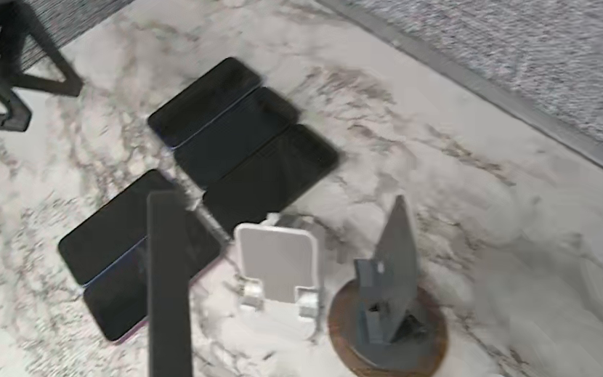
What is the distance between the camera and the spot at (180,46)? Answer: 68.4 cm
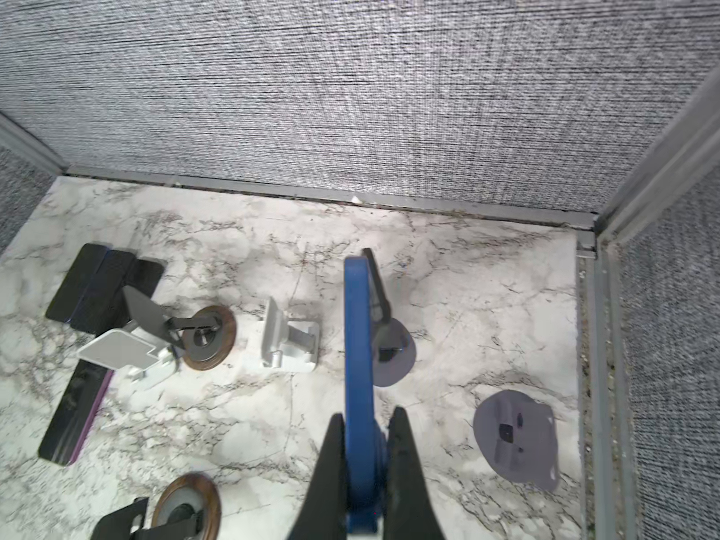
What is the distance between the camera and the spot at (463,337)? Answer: 40.3 cm
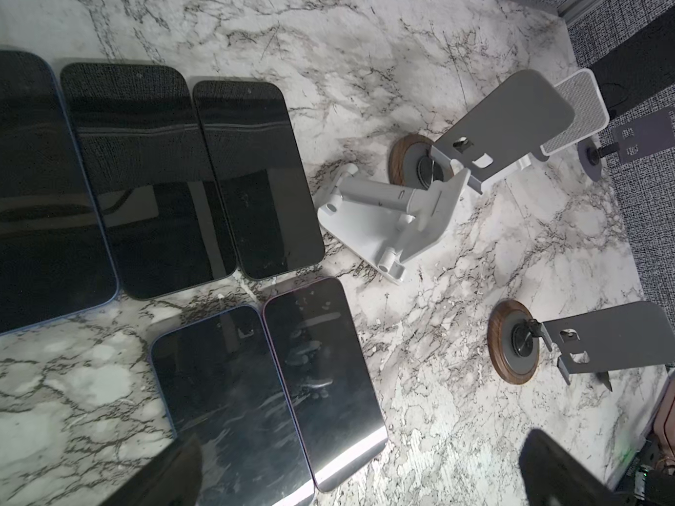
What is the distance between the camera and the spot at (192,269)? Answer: 23.2 cm
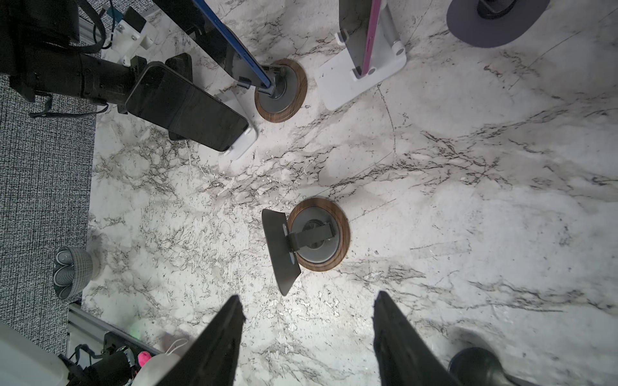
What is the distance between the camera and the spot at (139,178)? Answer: 50.0 cm
